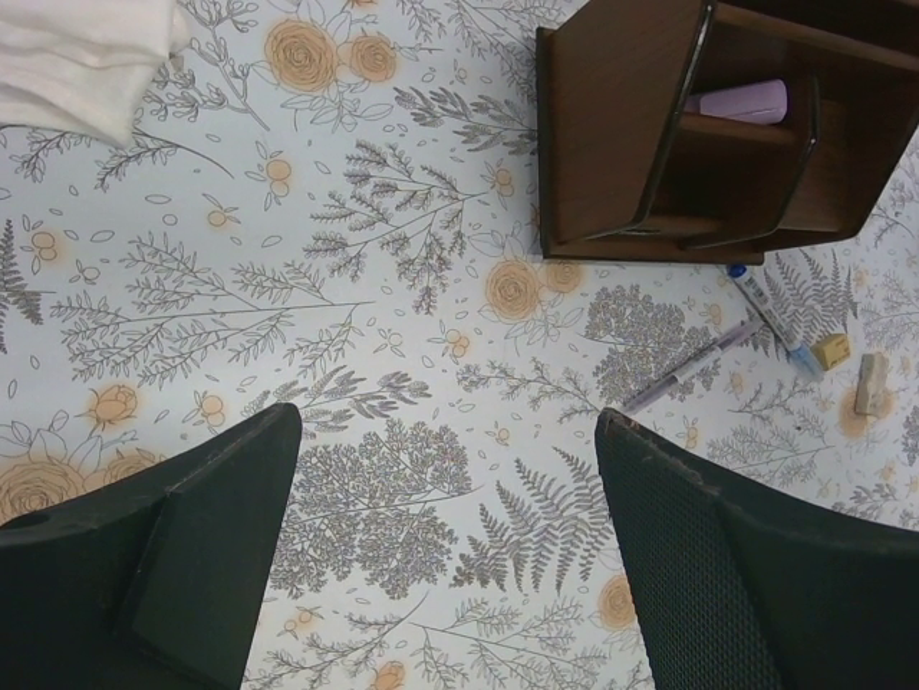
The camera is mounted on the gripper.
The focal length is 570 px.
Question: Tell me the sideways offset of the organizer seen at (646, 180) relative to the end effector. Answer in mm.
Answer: 99 mm right

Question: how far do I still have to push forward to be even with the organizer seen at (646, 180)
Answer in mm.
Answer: Approximately 162 mm

